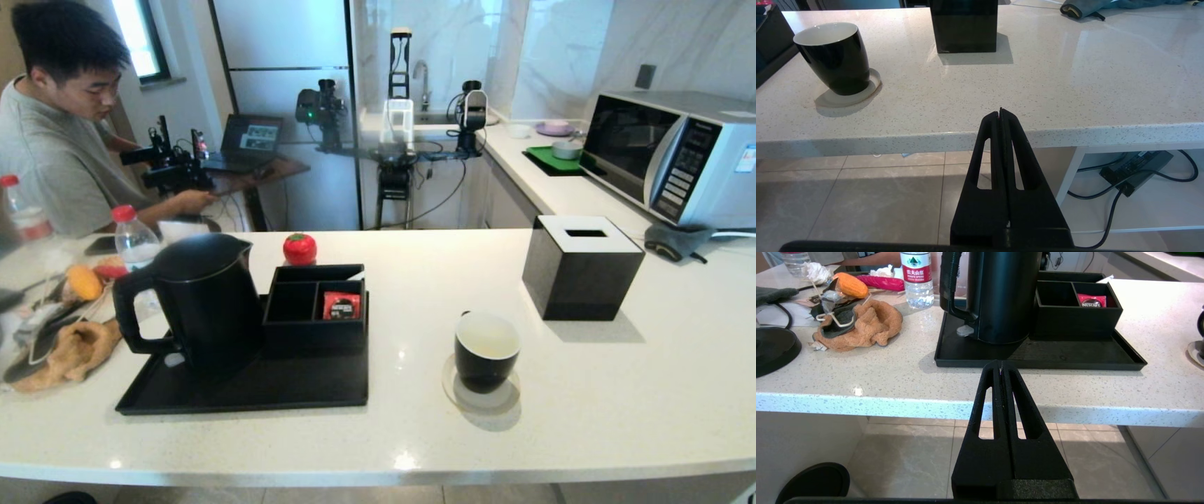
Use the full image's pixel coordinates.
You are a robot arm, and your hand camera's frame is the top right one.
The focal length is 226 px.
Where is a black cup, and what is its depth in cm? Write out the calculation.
Pixel: (834, 56)
Edge pixels: (822, 24), (848, 95)
Span in the image = √((848 - 822)² + (95 - 24)²) = 76 px
True span ≈ 11.8 cm
Depth = focal length × true span / span in the image = 226 × 11.8 / 76 = 35.1 cm
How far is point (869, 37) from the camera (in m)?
0.532
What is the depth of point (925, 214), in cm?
112.6
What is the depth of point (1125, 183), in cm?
63.6
